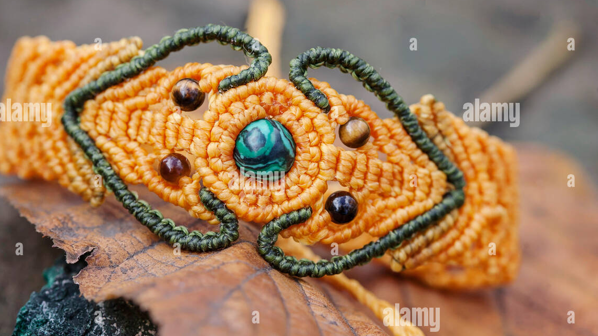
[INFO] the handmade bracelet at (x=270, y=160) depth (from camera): 9.9 centimetres
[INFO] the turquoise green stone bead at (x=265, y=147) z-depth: 9.9 centimetres
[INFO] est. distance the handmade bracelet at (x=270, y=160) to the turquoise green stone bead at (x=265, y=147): 0.2 centimetres
